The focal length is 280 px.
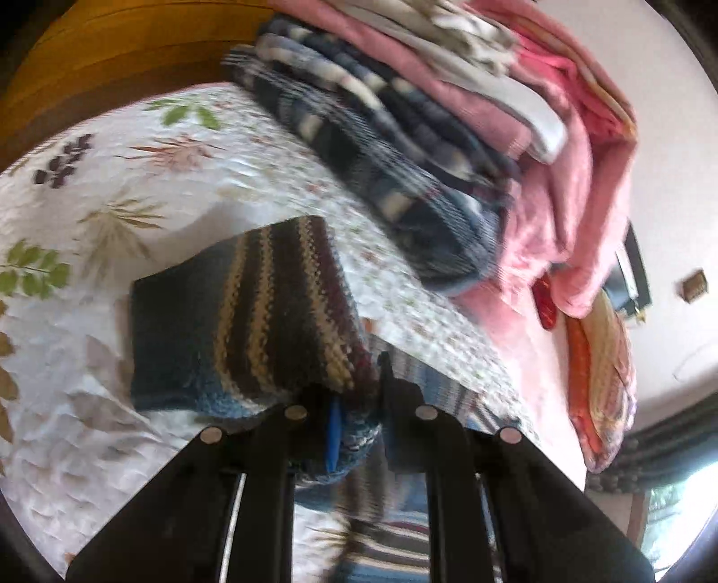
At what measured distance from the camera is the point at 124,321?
0.139 meters

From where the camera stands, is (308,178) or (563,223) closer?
(308,178)

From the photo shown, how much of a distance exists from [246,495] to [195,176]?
0.266 metres

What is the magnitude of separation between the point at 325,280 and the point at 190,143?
0.799 feet

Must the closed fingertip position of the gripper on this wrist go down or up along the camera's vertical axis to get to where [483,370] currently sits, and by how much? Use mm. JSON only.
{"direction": "down", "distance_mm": 77}

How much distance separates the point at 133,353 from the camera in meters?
0.133

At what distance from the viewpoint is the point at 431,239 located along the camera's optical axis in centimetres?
29.7

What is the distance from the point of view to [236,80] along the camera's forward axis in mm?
296

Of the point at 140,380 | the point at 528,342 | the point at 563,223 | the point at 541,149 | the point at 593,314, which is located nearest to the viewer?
the point at 140,380

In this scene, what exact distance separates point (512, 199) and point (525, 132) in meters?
0.085

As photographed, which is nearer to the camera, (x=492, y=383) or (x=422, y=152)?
(x=422, y=152)

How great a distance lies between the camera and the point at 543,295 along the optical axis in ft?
2.264

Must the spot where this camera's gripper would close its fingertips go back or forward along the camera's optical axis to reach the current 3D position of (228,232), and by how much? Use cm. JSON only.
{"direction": "forward", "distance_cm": 8.4}

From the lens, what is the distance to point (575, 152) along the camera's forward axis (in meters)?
0.298

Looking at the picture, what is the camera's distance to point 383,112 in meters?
0.263

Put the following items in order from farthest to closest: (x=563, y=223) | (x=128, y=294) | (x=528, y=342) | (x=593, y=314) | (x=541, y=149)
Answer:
(x=593, y=314), (x=528, y=342), (x=563, y=223), (x=541, y=149), (x=128, y=294)

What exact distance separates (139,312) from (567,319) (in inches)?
50.69

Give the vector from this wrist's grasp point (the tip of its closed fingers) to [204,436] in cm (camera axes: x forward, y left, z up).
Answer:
(-6.8, 4.5, -0.6)

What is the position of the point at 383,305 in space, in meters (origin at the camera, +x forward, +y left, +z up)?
(0.287, -0.024, -0.011)

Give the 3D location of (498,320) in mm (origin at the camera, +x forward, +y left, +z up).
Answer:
(360, -197, -37)

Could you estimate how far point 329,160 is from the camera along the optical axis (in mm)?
303

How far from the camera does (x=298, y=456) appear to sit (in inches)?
2.52

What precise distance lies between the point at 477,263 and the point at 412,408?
267mm

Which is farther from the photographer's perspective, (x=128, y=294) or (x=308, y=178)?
(x=308, y=178)

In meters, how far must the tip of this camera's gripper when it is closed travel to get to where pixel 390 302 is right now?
0.169

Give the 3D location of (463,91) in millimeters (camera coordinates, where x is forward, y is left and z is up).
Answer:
(220, -109, 217)

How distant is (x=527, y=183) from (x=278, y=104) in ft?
1.249
